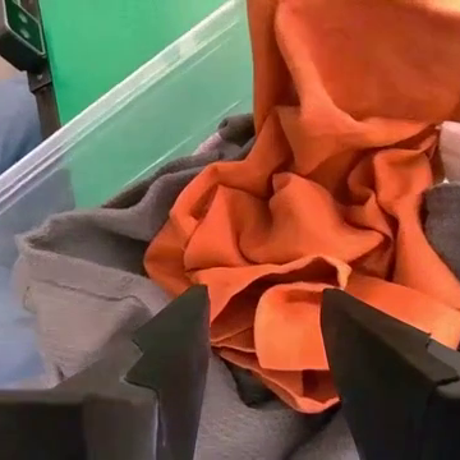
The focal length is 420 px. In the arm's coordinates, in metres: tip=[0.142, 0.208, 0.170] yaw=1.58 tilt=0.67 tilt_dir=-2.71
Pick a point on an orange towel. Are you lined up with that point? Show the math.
Orange towel: at (293, 222)
Spot straight below the gripper: (296, 313)
Gap right in the picture ≈ -0.001 m
Gap up in the picture ≈ 0.035 m
Picture right, in the arm's axes = (cos(yaw), sin(yaw)) = (cos(1.58), sin(1.58)) = (-0.009, 1.000)
Picture up, in the arm's axes = (-sin(yaw), cos(yaw)) = (-1.000, -0.009)
Move = gap right × picture right + gap up × picture up = -0.001 × (-0.009, 1.000) + 0.035 × (-1.000, -0.009) = (-0.035, -0.001) m
New position = tip + move = (0.142, 0.208) + (-0.035, -0.001) = (0.107, 0.207) m
Length of the move = √((-0.035)² + (-0.001)²) = 0.035 m
Lined up (within 0.02 m)? 0.035 ≥ 0.02, so no
